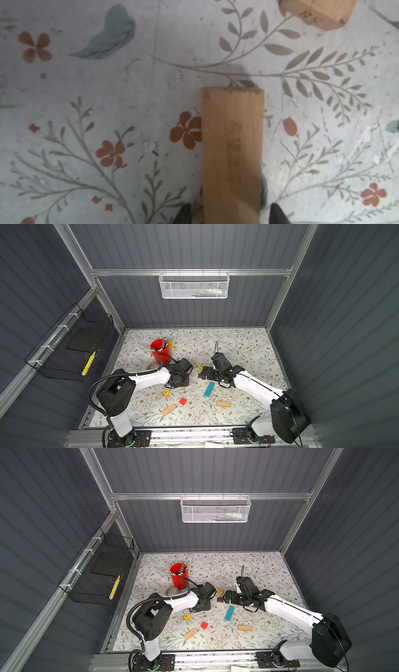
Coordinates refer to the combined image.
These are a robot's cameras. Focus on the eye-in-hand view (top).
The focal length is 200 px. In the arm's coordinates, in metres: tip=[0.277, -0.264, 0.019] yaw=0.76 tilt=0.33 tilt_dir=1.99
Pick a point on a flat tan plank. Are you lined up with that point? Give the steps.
Flat tan plank: at (232, 154)
Where the gripper would land: (227, 217)
Offset right in the image ≈ 0.001 m
Offset up in the image ≈ 0.033 m
Image right, in the arm's axes = (cos(yaw), sin(yaw)) = (cos(0.76), sin(0.76)) = (0.725, 0.689)
Image up, in the arm's axes = (-sin(yaw), cos(yaw)) = (-0.689, 0.725)
Move = offset right × image right + offset up × image up = 0.001 × (0.725, 0.689) + 0.033 × (-0.689, 0.725) = (-0.022, 0.025) m
New position = tip + move = (0.277, -0.264) + (-0.022, 0.025) = (0.255, -0.239) m
Length of the move = √((-0.022)² + 0.025²) = 0.033 m
Lined up (within 0.02 m)? 0.033 ≥ 0.02, so no
